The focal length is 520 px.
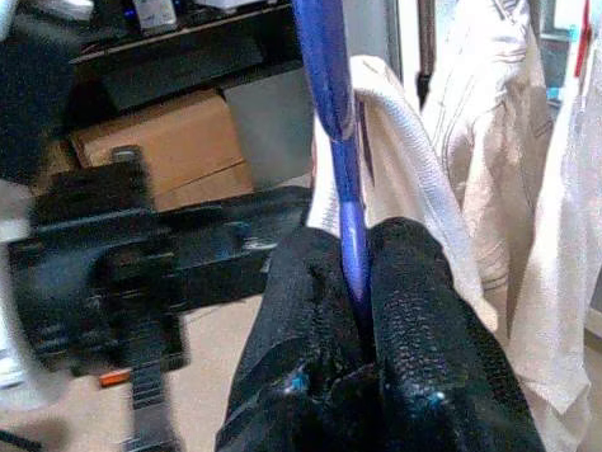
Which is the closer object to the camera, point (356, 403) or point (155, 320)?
point (356, 403)

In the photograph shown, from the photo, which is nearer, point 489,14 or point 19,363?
point 19,363

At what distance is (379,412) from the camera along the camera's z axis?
2.48 inches

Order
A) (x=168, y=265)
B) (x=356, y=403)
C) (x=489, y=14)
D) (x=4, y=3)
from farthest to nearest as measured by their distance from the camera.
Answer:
(x=489, y=14), (x=168, y=265), (x=4, y=3), (x=356, y=403)

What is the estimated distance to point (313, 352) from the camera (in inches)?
2.50

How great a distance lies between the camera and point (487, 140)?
0.429 meters

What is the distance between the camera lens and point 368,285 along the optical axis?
0.258ft

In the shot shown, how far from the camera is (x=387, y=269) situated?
0.250 feet

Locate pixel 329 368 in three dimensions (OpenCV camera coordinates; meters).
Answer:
(0.004, 0.017, 0.063)

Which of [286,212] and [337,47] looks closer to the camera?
[337,47]

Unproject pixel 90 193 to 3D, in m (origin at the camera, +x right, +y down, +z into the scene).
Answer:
(-0.057, -0.009, 0.142)

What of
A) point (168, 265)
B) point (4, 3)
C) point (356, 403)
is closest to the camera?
point (356, 403)

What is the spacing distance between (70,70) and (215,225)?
0.062 m

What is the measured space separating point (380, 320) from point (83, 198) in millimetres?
101

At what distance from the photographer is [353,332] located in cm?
7.0

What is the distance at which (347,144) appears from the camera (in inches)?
3.11

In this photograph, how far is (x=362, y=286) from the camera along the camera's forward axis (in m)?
0.078

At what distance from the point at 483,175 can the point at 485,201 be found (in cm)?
2.3

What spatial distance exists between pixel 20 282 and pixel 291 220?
7.2cm

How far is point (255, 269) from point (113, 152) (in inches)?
2.40

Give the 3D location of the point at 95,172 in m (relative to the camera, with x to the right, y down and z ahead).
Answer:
(-0.061, -0.016, 0.154)

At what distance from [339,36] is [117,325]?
3.92 inches

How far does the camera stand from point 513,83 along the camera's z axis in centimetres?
44.3
